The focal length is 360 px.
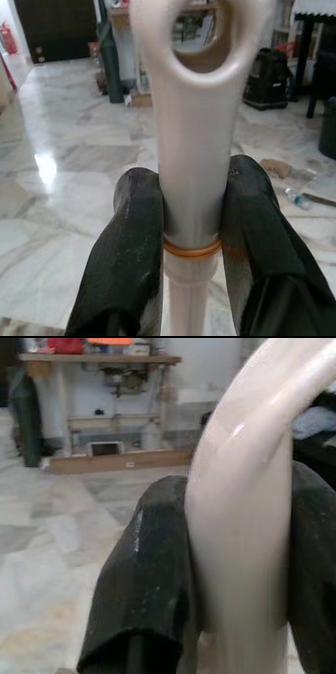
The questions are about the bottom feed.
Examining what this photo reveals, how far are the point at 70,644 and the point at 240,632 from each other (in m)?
1.13

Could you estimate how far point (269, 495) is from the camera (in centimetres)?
6.1

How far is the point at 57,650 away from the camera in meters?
1.07

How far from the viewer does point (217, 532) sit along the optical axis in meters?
0.07

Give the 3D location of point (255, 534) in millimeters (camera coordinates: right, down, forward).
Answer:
(15, 5, 63)

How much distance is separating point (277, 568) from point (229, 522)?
0.01m

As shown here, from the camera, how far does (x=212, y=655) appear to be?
7.6cm

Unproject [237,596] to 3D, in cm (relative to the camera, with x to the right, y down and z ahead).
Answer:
(1.3, 1.7, 7.0)

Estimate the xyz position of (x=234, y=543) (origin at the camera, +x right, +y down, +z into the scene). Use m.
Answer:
(0.012, 0.007, 0.065)

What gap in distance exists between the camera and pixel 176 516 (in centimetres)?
7.3

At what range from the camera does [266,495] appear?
0.06 meters

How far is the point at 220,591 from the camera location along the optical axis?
0.07 m

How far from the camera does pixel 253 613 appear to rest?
7.1 cm

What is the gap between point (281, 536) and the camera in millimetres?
65
